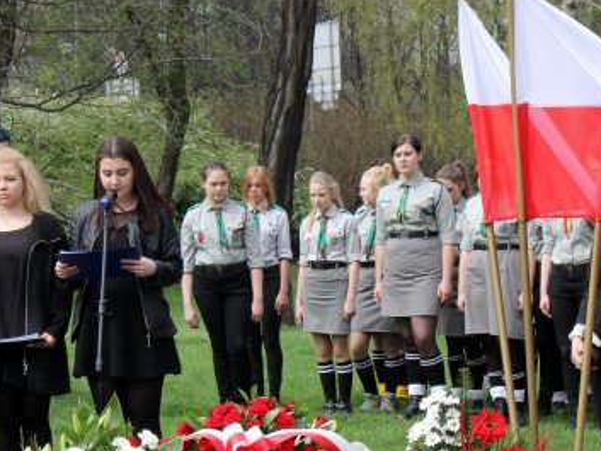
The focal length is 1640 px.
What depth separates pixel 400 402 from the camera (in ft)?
45.9

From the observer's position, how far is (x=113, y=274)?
836cm

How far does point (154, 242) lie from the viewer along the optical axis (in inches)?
341

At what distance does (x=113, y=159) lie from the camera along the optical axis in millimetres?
8468

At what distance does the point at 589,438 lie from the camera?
12.0 metres

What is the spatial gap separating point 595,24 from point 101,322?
21.5m

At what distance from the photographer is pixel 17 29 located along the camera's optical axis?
33.0 feet

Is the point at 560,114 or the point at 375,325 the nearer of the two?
the point at 560,114

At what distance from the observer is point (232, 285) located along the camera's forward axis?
1287cm

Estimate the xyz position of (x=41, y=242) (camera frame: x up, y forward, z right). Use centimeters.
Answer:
(-9, 823, -129)

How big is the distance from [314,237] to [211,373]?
3684 mm

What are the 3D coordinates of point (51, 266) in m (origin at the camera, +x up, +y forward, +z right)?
(-0.21, 8.30, -1.25)

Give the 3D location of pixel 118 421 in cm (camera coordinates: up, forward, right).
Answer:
(-56, 470, -52)

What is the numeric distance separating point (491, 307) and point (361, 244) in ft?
5.23

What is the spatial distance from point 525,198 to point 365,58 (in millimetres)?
34499

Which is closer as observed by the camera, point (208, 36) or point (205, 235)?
point (205, 235)

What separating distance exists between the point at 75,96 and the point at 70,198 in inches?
89.9

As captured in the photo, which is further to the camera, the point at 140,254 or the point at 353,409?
the point at 353,409

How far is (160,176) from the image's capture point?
2717 cm

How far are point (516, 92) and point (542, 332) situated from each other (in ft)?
22.7

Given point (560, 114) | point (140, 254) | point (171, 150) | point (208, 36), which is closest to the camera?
point (560, 114)

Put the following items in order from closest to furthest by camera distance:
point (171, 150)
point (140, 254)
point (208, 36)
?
point (140, 254) → point (208, 36) → point (171, 150)

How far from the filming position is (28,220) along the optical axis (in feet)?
27.3
